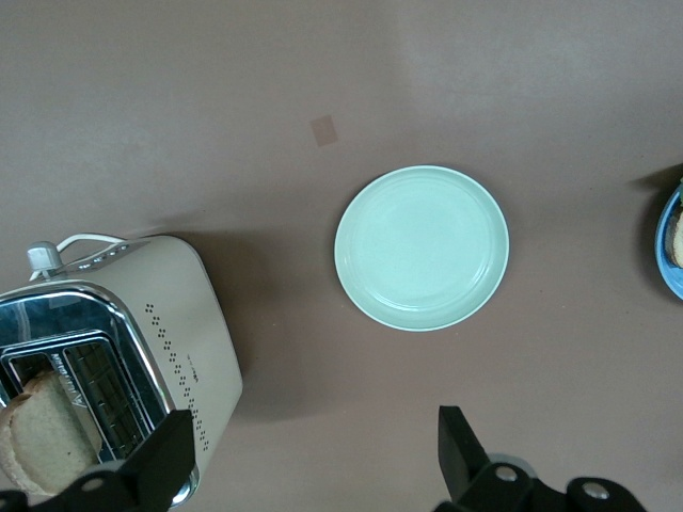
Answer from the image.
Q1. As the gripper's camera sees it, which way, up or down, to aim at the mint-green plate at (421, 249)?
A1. up

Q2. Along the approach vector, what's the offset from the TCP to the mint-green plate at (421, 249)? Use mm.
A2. 334

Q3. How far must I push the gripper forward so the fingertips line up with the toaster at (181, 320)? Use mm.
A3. 257

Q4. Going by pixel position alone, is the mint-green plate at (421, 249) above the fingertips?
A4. yes

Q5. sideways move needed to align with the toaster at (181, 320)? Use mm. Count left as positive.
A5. 157

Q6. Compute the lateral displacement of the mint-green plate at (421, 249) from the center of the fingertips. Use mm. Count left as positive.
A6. -100

